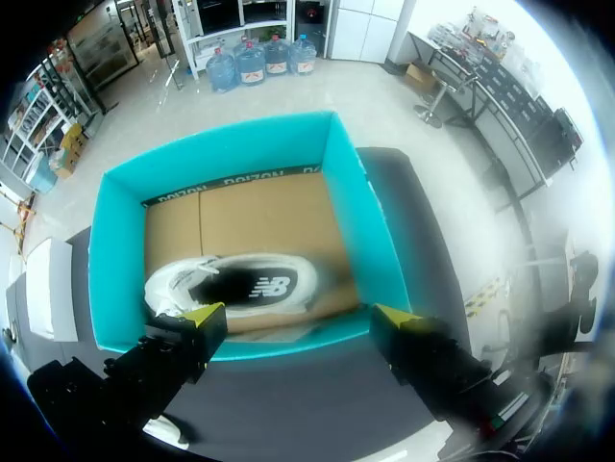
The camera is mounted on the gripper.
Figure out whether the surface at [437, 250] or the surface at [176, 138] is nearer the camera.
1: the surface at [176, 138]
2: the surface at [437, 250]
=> 2
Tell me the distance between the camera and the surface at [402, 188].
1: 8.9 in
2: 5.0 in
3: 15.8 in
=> 3
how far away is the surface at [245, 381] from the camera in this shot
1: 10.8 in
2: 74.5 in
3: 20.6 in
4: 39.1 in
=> 1
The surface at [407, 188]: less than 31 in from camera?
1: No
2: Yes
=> 2
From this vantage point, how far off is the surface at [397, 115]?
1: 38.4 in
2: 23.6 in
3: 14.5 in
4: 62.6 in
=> 4
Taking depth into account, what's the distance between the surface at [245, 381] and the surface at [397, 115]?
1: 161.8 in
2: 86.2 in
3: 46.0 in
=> 2
